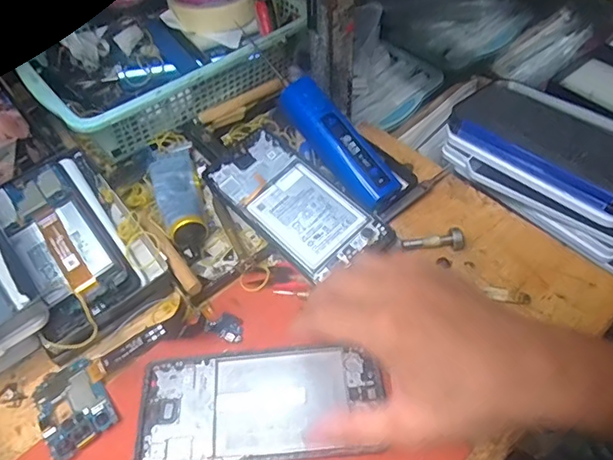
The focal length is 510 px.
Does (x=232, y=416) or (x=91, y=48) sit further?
(x=91, y=48)

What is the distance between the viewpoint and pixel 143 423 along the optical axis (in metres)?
0.337

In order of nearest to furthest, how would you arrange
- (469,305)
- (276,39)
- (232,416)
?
(469,305) < (232,416) < (276,39)

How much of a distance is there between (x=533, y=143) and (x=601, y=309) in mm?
143

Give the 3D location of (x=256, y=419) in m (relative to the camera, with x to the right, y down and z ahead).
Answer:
(-0.033, 0.125, 0.337)

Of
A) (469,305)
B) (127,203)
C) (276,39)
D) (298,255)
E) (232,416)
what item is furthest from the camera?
(276,39)

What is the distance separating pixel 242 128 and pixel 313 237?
0.155 metres

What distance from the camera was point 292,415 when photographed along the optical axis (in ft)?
1.107

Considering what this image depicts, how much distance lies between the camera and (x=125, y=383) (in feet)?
1.161

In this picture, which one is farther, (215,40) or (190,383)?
(215,40)

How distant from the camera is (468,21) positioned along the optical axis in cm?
73.2

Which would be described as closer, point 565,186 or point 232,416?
point 232,416

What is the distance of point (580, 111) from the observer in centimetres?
45.9

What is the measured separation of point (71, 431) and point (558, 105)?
1.562 ft

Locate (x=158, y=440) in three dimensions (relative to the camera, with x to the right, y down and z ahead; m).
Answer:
(-0.096, 0.136, 0.330)

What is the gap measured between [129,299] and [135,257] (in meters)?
0.041

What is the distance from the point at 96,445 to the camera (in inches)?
12.99

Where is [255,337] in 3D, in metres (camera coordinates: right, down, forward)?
(-0.037, 0.079, 0.372)

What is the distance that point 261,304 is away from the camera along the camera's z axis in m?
0.389

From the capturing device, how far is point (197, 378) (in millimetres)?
355

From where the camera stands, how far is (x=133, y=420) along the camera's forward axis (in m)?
0.338

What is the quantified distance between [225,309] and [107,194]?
145mm

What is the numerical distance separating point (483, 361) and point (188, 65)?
379 millimetres
